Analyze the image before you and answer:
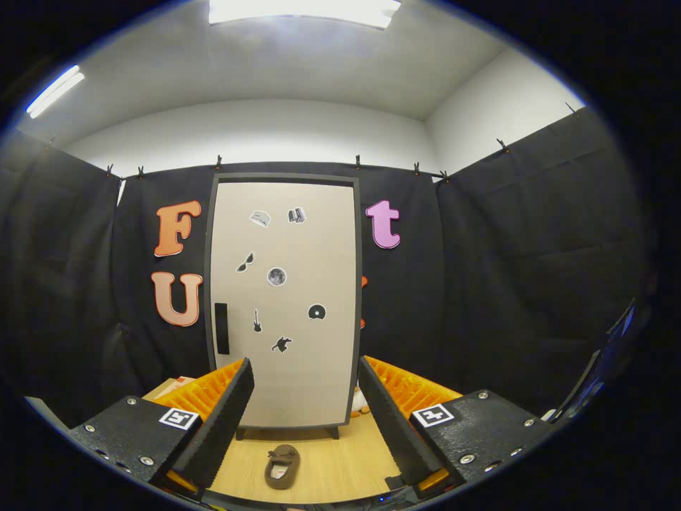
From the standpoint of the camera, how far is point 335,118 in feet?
4.758

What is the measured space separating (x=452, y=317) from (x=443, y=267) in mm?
319

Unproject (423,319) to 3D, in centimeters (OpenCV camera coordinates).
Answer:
(44.5, 37.3, 113.3)

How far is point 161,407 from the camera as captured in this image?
54mm

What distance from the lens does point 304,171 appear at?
115.9 cm

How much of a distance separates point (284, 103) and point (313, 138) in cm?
49.3

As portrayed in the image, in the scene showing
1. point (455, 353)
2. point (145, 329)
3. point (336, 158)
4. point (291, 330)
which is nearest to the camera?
point (291, 330)

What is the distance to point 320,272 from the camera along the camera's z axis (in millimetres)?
530

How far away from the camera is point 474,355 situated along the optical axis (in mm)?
922

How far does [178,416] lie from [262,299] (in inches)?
17.82

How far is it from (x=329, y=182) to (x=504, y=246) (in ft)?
2.970

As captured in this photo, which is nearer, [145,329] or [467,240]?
[145,329]

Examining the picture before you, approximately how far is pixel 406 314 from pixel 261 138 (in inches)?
57.67

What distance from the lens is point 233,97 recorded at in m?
1.242

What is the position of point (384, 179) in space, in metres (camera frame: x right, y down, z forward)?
(0.269, -0.506, 1.275)

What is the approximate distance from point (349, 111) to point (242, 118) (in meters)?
0.819

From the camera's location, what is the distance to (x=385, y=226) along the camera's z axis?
47.09 inches

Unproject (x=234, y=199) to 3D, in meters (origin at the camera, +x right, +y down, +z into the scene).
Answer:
(-0.249, -0.157, 0.502)

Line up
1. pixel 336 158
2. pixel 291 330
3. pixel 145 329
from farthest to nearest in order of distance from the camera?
pixel 336 158 → pixel 145 329 → pixel 291 330

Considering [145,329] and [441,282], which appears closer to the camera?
[145,329]

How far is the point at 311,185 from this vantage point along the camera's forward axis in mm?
556

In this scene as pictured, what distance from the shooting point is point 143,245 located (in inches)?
33.26

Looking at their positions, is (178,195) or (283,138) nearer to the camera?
(178,195)
